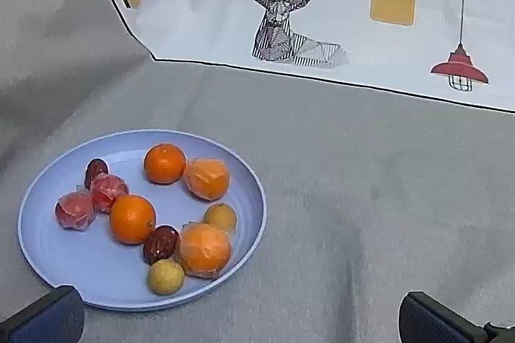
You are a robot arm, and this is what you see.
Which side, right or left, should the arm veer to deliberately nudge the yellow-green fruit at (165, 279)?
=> left
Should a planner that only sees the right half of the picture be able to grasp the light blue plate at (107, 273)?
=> no
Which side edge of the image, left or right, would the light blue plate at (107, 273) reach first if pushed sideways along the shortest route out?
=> left
